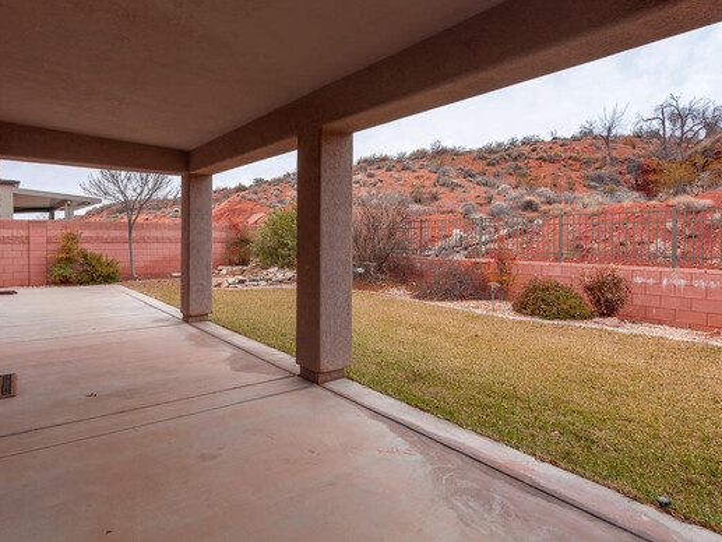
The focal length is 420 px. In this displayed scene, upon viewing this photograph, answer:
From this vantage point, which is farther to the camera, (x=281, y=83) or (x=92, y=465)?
(x=281, y=83)

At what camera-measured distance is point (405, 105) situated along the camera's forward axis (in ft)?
10.9

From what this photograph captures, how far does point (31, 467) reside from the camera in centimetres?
242

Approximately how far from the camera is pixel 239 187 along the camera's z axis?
35.2m

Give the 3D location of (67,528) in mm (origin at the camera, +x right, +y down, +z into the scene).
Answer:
(-1357, 1191, 1888)

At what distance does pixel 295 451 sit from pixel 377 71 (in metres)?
2.87

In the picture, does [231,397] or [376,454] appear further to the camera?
[231,397]

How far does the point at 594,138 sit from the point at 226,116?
29302mm

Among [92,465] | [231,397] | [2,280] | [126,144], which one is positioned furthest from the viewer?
[2,280]

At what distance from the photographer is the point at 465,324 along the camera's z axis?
22.4 ft

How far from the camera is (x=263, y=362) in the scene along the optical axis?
468 centimetres

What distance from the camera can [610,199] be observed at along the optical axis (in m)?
18.8

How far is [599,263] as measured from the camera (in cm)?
804

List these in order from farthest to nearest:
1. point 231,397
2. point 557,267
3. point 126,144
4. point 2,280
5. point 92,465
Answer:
point 2,280 > point 557,267 > point 126,144 > point 231,397 > point 92,465

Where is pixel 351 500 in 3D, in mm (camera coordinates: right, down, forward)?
(-55, 1184, 2182)

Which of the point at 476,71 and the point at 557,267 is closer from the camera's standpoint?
the point at 476,71

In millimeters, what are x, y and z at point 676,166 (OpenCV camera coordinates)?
(13000, -4302, 18231)

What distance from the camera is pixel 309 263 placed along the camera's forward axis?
161 inches

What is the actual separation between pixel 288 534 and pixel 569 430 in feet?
7.05

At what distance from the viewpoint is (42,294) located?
393 inches

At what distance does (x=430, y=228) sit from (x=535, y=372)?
7.48 meters

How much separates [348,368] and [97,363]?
2.75 metres

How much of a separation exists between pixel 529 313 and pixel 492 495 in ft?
19.2
